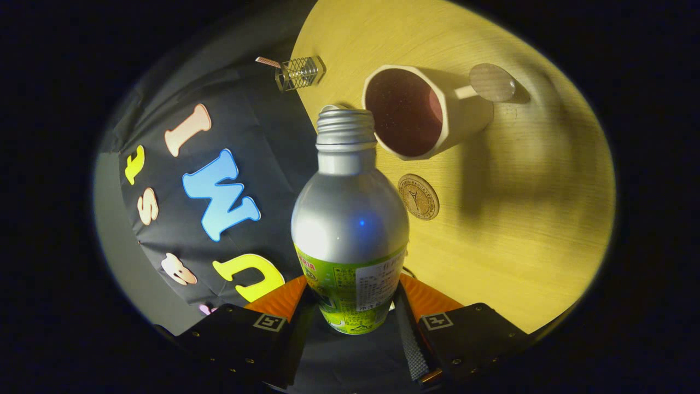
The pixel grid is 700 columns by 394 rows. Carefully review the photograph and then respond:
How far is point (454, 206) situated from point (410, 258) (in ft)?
0.85

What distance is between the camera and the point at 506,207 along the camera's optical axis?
16.0 centimetres

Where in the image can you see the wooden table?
[525,230]

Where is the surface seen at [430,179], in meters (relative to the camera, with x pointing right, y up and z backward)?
(0.114, 0.043, -0.254)

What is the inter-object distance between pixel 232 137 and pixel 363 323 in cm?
74.3

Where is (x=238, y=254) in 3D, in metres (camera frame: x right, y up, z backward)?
(-0.490, -0.241, -0.603)

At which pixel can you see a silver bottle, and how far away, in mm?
[350, 218], 75 mm

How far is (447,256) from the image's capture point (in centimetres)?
30.8

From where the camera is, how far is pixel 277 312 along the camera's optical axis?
0.258ft

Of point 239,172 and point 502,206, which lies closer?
point 502,206

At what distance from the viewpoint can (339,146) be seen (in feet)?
0.24

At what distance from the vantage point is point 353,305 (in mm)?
97

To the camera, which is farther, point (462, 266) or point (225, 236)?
point (225, 236)

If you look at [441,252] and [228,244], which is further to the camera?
[228,244]

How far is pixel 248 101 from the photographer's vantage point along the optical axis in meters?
0.50

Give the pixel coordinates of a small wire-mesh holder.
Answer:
(300,73)

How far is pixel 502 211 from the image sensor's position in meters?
0.17

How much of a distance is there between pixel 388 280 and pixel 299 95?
721 millimetres

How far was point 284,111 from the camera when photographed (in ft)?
1.86

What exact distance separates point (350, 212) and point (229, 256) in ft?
2.57

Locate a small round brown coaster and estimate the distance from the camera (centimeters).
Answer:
(418, 196), 29.7 centimeters

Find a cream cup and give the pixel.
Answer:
(424, 112)
